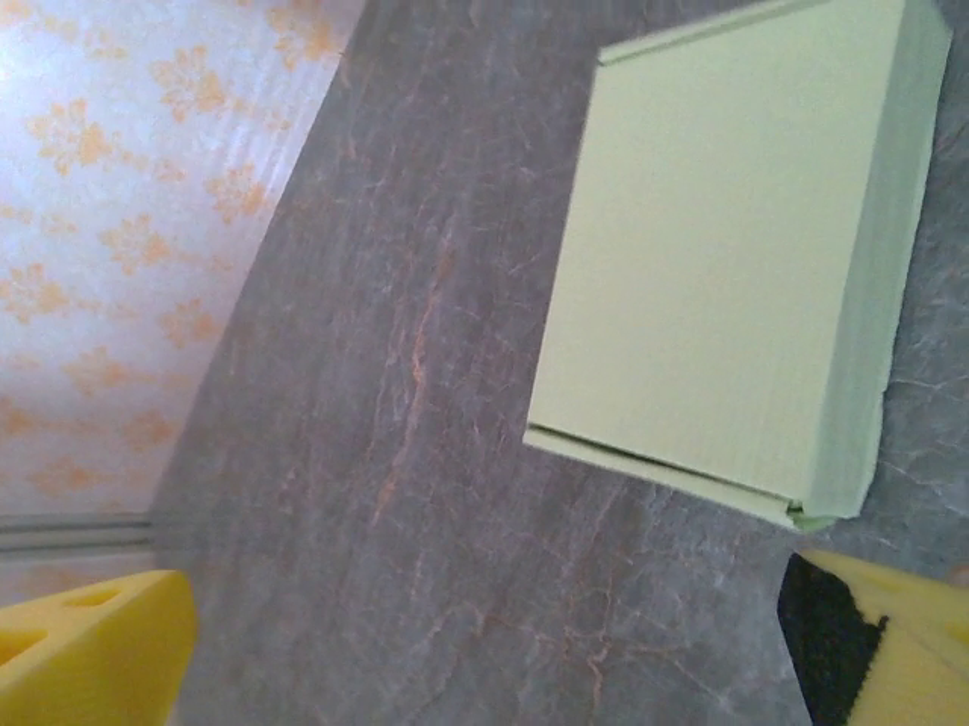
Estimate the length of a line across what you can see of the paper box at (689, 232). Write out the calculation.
Physical span ≈ 10.8 cm
Opposite edges: (570, 211), (905, 271)
Apparent span = √((905 − 570)² + (271 − 211)²) = 340 px
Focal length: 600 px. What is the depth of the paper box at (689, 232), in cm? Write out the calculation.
Depth = focal length × physical span / apparent span = 600 × 10.8 / 340 = 19.1 cm
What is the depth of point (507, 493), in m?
0.286
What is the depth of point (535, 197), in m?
0.300
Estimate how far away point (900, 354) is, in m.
0.178
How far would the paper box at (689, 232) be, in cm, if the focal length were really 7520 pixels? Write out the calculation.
Depth = focal length × physical span / apparent span = 7520 × 10.8 / 340 = 238.9 cm
